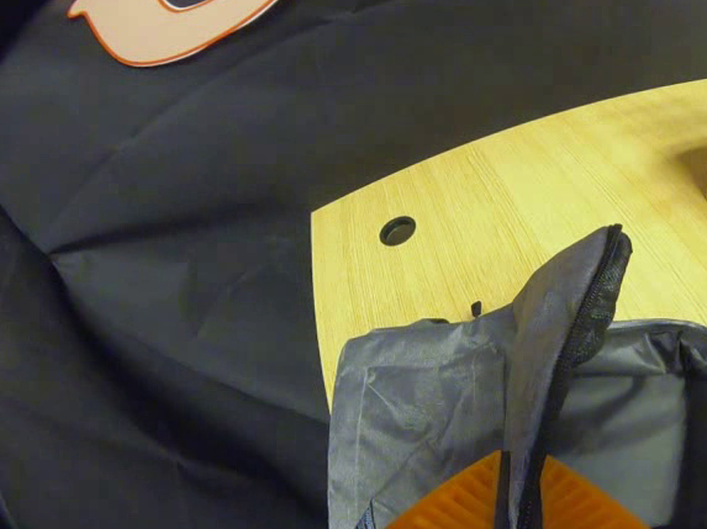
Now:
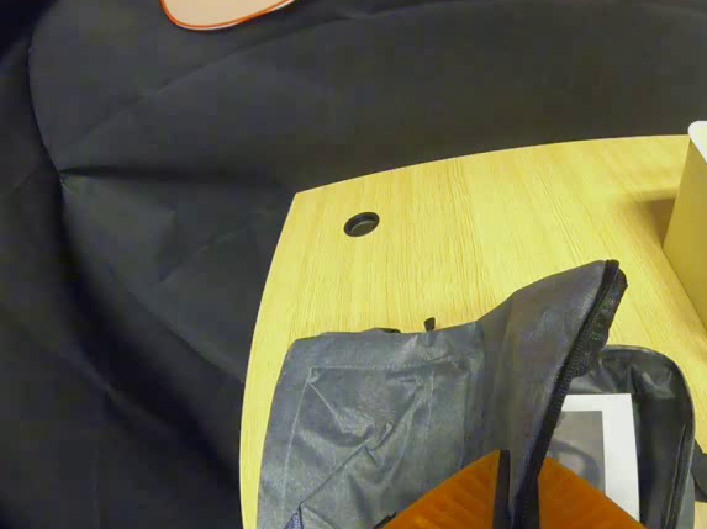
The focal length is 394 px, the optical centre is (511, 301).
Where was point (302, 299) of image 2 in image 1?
[361, 316]
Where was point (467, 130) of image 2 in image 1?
[477, 113]
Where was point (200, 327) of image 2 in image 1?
[248, 371]
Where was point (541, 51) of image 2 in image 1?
[537, 22]
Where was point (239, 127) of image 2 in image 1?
[235, 158]
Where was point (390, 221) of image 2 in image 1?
[427, 221]
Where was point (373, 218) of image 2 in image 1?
[407, 222]
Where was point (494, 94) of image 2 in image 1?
[498, 73]
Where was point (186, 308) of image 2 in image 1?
[227, 355]
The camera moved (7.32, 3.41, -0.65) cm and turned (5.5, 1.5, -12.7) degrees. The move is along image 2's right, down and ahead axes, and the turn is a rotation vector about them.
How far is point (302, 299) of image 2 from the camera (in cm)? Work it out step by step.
Match in image 1: (361, 316)
Lens distortion: too large to triangulate
Estimated depth ≈ 48.1 cm
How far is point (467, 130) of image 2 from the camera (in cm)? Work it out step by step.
Match in image 1: (477, 113)
Lens distortion: too large to triangulate
Estimated depth ≈ 59.3 cm
